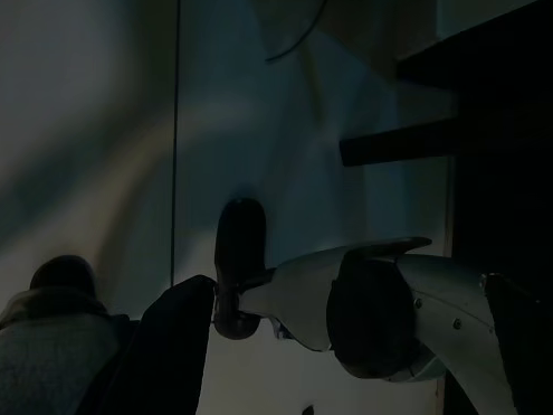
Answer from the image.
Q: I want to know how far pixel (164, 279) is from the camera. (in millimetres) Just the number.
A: 596
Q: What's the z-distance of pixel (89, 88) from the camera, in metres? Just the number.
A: 0.543
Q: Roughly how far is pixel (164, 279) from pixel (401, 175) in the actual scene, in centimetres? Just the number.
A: 41.3
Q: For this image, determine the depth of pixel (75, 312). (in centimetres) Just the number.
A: 24.8
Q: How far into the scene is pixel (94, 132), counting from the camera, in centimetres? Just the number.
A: 54.7
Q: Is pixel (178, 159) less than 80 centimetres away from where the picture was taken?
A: Yes.
